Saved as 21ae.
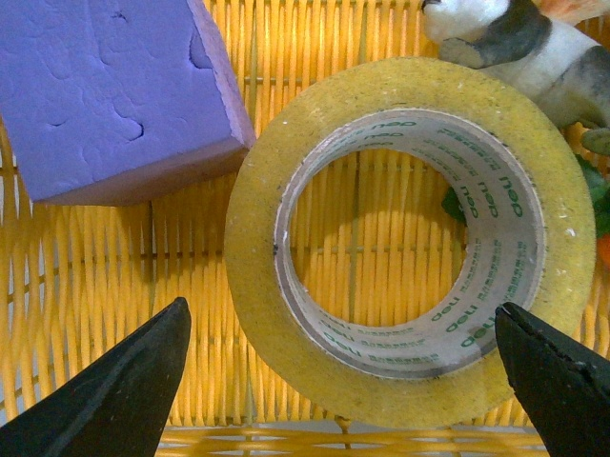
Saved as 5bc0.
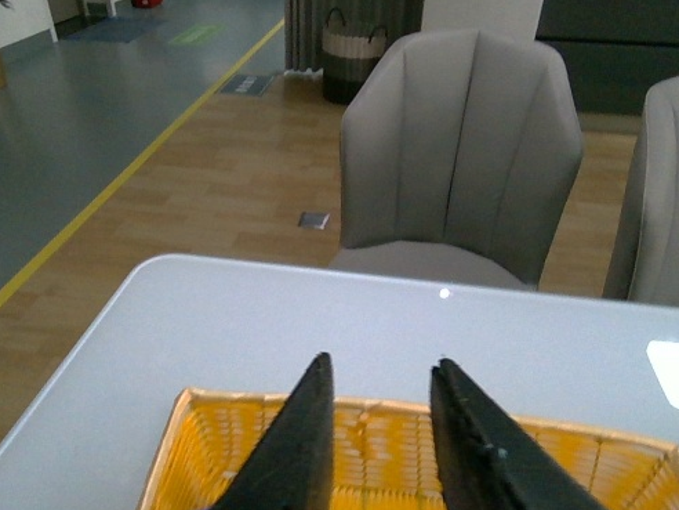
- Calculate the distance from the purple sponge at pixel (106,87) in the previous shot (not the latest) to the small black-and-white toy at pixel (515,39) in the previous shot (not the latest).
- Roughly 128mm.
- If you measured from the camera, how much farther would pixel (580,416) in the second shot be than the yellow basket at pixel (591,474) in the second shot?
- My estimate is 103mm.
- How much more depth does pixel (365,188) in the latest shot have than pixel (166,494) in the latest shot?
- Close to 661mm.
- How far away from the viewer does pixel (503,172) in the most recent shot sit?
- Around 985mm.
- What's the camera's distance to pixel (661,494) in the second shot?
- About 396mm.
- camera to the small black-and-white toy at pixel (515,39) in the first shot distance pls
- 126mm, roughly.
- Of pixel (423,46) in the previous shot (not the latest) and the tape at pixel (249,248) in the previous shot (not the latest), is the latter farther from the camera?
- No.
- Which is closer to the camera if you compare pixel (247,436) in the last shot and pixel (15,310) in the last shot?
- Pixel (247,436) in the last shot.
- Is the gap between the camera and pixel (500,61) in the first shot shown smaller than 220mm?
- Yes.
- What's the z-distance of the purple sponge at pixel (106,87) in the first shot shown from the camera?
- It's roughly 98mm from the lens.
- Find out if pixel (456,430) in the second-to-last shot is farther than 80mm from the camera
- Yes.
